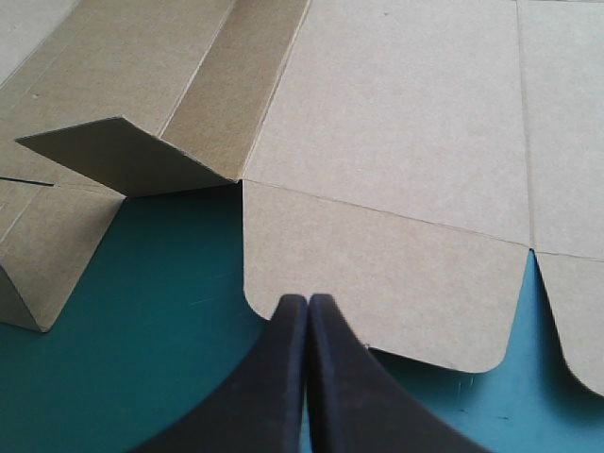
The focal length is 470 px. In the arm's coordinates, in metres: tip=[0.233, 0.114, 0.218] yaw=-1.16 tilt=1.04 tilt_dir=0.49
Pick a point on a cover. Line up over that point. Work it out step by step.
Cover: pixel (377, 269)
Where the gripper would land: (334, 443)
Error right in the picture ≈ 0.029 m
Error up in the picture ≈ 0.091 m
Picture right, in the arm's axes = (cos(yaw), sin(yaw)) = (cos(-1.16), sin(-1.16)) = (0.399, -0.917)
Picture up, in the arm's axes = (-sin(yaw), cos(yaw)) = (0.917, 0.399)
Move = error right × picture right + error up × picture up = 0.029 × (0.399, -0.917) + 0.091 × (0.917, 0.399) = (0.095, 0.010) m
Goal = tip + move = (0.233, 0.114) + (0.095, 0.010) = (0.328, 0.124) m
Distance to move = √(0.095² + 0.010²) = 0.096 m
Lined up to begin with (within 0.02 m)? 0.096 ≥ 0.02, so no
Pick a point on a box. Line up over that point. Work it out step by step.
Box: pixel (397, 113)
Where the gripper would land: (334, 443)
Error right in the picture ≈ 0.056 m
Error up in the picture ≈ 0.230 m
Picture right, in the arm's axes = (cos(yaw), sin(yaw)) = (cos(-1.16), sin(-1.16)) = (0.399, -0.917)
Picture up, in the arm's axes = (-sin(yaw), cos(yaw)) = (0.917, 0.399)
Move = error right × picture right + error up × picture up = 0.056 × (0.399, -0.917) + 0.230 × (0.917, 0.399) = (0.233, 0.040) m
Goal = tip + move = (0.233, 0.114) + (0.233, 0.040) = (0.466, 0.154) m
Distance to move = √(0.233² + 0.040²) = 0.236 m
Lined up to begin with (within 0.02 m)? 0.236 ≥ 0.02, so no
